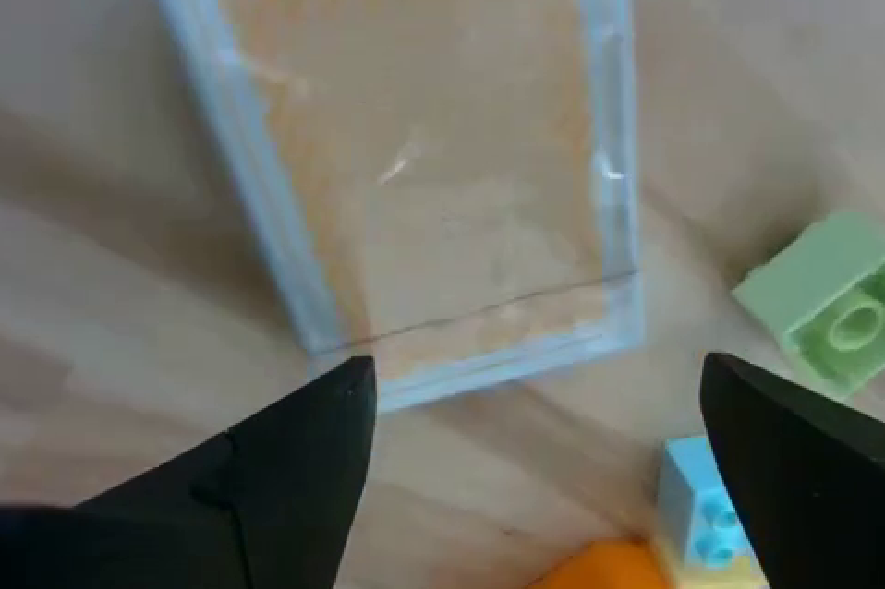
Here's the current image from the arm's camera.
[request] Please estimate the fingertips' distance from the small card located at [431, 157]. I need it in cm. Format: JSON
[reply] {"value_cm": 4.6}
